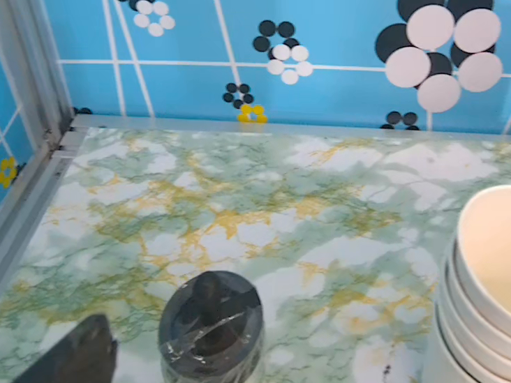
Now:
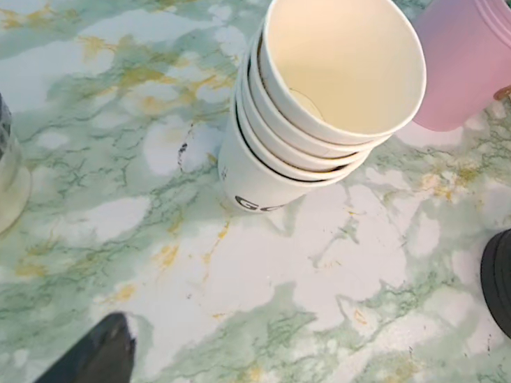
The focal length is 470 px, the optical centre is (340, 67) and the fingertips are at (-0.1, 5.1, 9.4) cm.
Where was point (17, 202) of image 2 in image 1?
out of view
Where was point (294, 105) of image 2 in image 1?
[496, 307]
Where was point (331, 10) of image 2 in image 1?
out of view
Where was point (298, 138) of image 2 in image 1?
[504, 344]
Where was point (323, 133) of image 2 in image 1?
out of view
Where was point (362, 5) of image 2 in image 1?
out of view
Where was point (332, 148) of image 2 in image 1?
out of view
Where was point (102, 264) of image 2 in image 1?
out of view
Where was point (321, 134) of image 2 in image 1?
out of view
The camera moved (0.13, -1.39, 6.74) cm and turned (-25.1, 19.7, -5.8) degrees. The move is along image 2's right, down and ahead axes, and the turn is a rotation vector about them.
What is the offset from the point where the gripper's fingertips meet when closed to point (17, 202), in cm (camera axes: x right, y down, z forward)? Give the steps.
Same point in image 1: out of view, so can't triangulate
Estimated depth: about 27.6 cm
Right of the camera: about -19.1 cm
Down from the camera: about 7.5 cm
Offset = (right, down, depth) - fingertips = (-19.1, 7.5, 27.6) - (-0.1, 5.1, 9.4) = (-19.0, 2.4, 18.2) cm
If I closed now, would that point be between the fingertips? no
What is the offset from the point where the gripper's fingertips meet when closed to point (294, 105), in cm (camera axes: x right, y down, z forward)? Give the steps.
Same point in image 1: (496, 307)
Lens distortion: small, but non-square pixels can throw off triangulation
Estimated depth: about 20.9 cm
Right of the camera = (x - centre x) * depth / focal length = (294 - 340) * 20.9 / 470 = -2.0 cm
Down from the camera = (y - centre y) * depth / focal length = (105 - 67) * 20.9 / 470 = 1.7 cm
Offset = (right, down, depth) - fingertips = (-2.0, 1.7, 20.9) - (-0.1, 5.1, 9.4) = (-1.9, -3.4, 11.5) cm
If I closed now, would that point be between the fingertips? no
